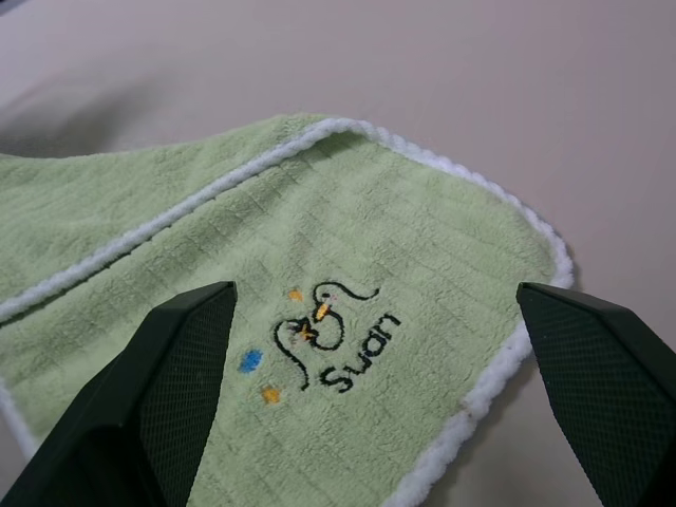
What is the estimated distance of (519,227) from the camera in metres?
0.178

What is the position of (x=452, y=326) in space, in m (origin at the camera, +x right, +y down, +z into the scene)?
(0.048, 0.029, 0.165)

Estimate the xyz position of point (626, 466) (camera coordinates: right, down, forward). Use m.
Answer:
(0.047, 0.034, 0.066)

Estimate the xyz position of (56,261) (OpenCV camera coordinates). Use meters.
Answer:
(-0.150, 0.004, 0.224)

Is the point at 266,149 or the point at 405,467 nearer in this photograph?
the point at 405,467

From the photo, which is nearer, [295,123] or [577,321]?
[577,321]

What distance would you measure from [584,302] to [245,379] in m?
0.131

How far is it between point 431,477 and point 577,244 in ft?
0.357

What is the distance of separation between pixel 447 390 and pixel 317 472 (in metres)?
0.055

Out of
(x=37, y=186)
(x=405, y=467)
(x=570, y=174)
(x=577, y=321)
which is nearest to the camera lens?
(x=577, y=321)

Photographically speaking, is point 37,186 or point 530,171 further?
point 37,186

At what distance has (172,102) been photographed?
1.004ft

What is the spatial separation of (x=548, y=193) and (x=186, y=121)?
0.231m

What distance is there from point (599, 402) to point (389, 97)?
21.3 centimetres

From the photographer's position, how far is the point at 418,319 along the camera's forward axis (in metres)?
0.169

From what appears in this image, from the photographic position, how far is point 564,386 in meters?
0.083

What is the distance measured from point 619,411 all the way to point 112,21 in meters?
0.537

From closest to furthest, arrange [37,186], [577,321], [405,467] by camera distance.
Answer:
1. [577,321]
2. [405,467]
3. [37,186]

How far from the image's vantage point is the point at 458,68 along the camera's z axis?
0.812ft

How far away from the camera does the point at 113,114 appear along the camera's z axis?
319 mm

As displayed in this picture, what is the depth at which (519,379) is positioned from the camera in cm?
15.2

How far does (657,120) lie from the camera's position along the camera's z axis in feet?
0.634

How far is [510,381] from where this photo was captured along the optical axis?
0.153 metres
